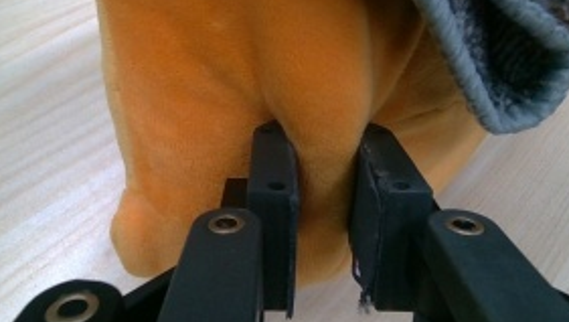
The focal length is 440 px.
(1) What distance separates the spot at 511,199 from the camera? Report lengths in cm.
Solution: Roughly 18.7 cm.
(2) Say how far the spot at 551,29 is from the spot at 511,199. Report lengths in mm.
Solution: 127 mm or so.
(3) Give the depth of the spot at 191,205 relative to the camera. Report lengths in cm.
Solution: 10.8 cm.
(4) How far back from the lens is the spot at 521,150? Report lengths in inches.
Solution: Close to 8.0 in.
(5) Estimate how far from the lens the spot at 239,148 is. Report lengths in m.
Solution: Roughly 0.100 m.
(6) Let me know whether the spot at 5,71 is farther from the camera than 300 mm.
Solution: No.
